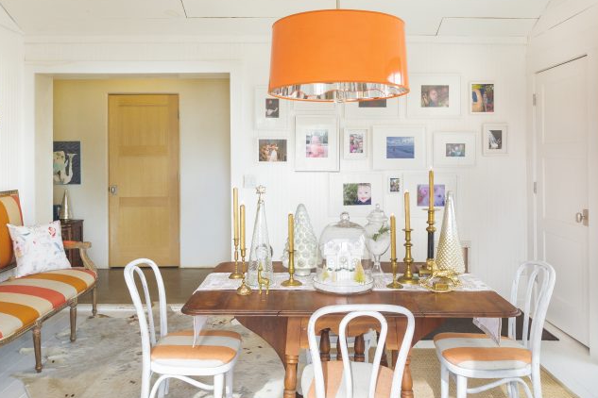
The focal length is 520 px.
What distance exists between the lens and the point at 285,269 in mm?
2865

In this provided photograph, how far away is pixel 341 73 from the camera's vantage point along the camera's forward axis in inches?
72.0

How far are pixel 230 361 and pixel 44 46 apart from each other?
11.3ft

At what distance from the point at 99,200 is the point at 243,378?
3.66 m

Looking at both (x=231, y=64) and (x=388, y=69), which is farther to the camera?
(x=231, y=64)

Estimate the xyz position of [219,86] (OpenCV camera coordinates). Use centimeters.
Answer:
(-93, -132, 598)

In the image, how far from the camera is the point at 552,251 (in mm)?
4066

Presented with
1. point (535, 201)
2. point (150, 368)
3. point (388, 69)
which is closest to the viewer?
point (388, 69)

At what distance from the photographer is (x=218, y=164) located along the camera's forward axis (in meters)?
6.05

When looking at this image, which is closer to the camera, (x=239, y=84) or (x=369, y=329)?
(x=369, y=329)

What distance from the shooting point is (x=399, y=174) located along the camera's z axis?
4.45 meters

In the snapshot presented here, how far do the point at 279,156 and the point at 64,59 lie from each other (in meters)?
2.03

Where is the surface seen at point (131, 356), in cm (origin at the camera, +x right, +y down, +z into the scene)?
(-110, 103, 345)

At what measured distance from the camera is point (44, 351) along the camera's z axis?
352 cm

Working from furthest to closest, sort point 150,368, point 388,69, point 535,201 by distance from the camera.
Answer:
point 535,201
point 150,368
point 388,69

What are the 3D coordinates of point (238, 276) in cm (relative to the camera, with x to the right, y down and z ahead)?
(-31, 40, 269)

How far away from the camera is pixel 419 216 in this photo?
176 inches

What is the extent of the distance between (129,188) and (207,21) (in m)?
2.62

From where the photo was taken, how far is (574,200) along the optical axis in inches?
145

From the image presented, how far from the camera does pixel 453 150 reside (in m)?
4.43

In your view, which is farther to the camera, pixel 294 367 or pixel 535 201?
pixel 535 201

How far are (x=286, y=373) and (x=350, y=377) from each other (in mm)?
349

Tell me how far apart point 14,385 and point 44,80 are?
289 cm
